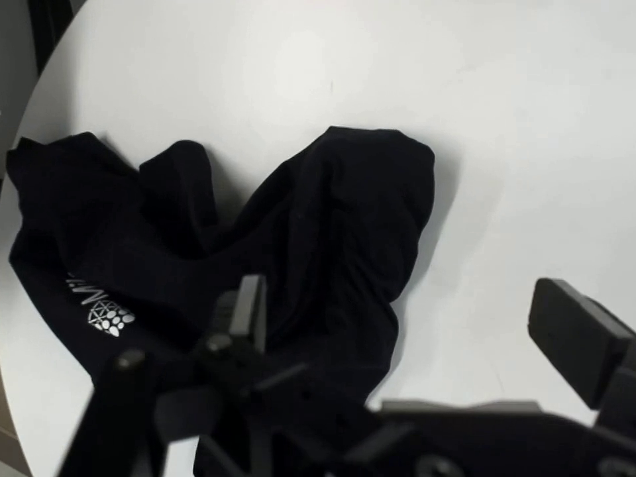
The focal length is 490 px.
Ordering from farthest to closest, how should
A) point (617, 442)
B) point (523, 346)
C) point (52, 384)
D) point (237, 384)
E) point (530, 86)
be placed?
point (52, 384) → point (523, 346) → point (530, 86) → point (237, 384) → point (617, 442)

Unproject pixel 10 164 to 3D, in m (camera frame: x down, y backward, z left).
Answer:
(-0.064, -0.414, 0.267)

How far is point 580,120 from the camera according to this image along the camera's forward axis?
13.25 inches

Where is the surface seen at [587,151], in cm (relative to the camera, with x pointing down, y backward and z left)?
(-6.0, -33.9, -18.5)

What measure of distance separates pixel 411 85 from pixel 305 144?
0.09 meters

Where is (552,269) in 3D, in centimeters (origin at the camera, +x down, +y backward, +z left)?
(2.3, -36.2, -17.2)

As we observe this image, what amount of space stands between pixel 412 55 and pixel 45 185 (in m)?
0.31

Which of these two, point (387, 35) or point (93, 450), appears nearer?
point (93, 450)

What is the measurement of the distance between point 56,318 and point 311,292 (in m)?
0.21

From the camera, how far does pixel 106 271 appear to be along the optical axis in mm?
358

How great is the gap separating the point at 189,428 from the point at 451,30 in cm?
32.7

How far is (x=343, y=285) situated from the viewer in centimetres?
39.0

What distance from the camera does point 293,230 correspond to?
371 mm

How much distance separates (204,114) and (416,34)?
182mm

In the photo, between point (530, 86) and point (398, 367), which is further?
point (398, 367)

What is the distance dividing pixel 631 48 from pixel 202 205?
31.9 centimetres

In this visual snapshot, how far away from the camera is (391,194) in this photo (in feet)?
1.17

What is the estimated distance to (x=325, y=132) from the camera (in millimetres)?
379

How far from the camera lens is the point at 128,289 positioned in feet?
1.15

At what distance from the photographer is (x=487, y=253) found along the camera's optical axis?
1.221 feet

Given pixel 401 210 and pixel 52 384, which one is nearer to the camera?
pixel 401 210

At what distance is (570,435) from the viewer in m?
0.09

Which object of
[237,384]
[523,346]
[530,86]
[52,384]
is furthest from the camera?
[52,384]
